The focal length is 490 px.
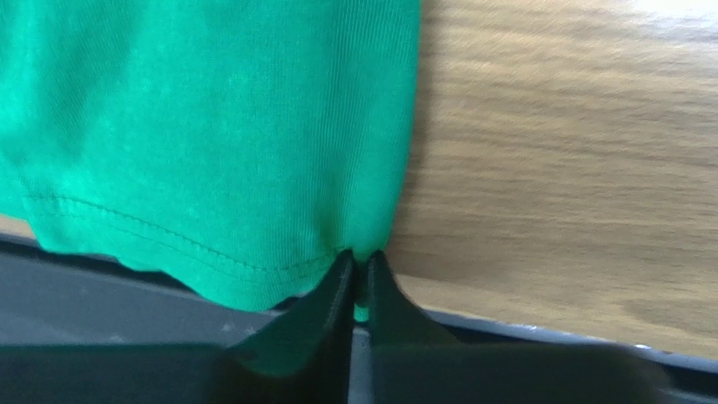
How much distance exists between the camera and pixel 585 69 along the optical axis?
0.334 feet

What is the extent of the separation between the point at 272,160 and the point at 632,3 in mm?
86

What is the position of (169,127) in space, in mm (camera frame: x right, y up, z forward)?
(-49, 19, 127)

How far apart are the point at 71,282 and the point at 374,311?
0.17 m

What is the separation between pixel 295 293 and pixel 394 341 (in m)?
0.07

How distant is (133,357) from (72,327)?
23.8cm

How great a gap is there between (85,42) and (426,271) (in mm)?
111

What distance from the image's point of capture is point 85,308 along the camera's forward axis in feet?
0.73

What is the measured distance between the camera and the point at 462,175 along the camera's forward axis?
4.96 inches

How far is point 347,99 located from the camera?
0.372 ft

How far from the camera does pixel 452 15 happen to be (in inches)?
4.04

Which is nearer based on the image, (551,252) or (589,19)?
(589,19)

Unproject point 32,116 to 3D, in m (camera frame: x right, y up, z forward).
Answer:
(-0.087, 0.023, 0.133)

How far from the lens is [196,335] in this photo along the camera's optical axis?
0.692 feet

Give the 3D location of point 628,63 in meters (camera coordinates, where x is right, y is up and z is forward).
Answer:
(0.056, 0.029, 0.099)

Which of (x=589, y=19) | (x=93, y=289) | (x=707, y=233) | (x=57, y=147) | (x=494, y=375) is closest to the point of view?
(x=494, y=375)

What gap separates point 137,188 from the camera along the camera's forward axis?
5.64 inches

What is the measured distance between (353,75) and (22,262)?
186 millimetres

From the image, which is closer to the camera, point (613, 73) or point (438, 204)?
point (613, 73)

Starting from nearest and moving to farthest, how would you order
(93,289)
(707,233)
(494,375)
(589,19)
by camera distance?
1. (494,375)
2. (589,19)
3. (707,233)
4. (93,289)

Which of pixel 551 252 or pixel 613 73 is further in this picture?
pixel 551 252

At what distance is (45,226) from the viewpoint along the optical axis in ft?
0.54

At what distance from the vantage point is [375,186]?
0.13 meters
